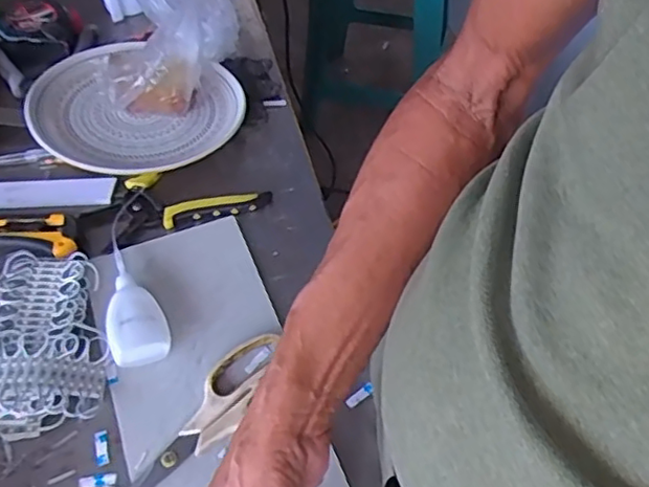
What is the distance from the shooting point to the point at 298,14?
1.503 m

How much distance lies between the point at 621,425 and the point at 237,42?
2.112 feet

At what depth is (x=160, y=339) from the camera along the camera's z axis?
1.708 feet

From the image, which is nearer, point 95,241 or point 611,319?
point 611,319

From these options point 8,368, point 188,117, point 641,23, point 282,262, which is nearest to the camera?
point 641,23

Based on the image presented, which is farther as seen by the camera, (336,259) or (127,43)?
(127,43)

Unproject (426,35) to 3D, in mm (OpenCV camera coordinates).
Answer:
(266, -539, 1596)

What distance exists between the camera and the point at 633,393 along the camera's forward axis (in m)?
0.233

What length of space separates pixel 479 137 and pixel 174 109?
1.251 feet

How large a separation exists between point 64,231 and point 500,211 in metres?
0.432

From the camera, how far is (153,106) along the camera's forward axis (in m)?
0.660

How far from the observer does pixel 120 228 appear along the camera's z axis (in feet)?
2.017

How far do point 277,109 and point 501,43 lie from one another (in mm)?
410

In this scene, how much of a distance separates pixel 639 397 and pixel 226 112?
552 mm

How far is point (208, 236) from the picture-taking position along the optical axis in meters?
0.612

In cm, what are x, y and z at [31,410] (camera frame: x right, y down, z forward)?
(-21.0, 11.9, 49.6)

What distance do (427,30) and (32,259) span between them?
49.95 inches

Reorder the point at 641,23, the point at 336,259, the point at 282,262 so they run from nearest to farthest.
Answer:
1. the point at 641,23
2. the point at 336,259
3. the point at 282,262

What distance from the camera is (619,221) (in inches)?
9.72

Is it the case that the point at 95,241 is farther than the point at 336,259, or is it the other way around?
the point at 95,241

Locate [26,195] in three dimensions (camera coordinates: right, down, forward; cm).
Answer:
(-28.2, -4.8, 63.8)

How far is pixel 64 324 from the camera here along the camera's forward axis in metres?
0.536

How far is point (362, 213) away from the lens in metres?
0.394
